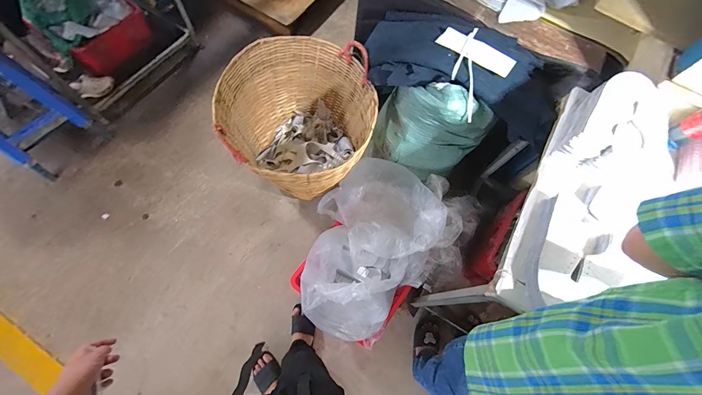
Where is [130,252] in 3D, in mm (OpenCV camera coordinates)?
(-1054, 263, 1426)

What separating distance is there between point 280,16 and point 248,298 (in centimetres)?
173.9

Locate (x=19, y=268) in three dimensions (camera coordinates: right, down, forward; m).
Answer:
(-1.506, 0.322, 1.356)

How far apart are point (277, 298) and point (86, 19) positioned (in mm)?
1840

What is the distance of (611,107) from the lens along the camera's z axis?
30.09 inches

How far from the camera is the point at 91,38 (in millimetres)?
1657

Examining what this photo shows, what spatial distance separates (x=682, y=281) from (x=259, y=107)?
1.485 meters

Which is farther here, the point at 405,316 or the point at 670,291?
the point at 405,316

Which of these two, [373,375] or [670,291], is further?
[373,375]

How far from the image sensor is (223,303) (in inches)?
54.15

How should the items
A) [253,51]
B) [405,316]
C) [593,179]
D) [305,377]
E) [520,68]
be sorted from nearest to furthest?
[305,377] < [593,179] < [520,68] < [253,51] < [405,316]

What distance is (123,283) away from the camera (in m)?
1.364

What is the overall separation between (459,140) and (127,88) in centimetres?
179.9

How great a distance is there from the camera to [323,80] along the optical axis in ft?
4.777

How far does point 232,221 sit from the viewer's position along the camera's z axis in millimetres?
1498

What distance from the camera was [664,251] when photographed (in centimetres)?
39.6

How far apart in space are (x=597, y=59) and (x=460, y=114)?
20.71 inches

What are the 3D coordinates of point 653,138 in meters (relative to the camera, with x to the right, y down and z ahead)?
(0.798, -0.155, 0.788)

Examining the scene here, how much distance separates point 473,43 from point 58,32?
85.88 inches

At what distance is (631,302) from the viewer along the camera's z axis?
417 mm

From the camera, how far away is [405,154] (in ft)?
4.273

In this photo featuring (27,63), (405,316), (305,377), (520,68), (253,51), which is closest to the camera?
(305,377)

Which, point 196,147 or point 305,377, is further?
point 196,147
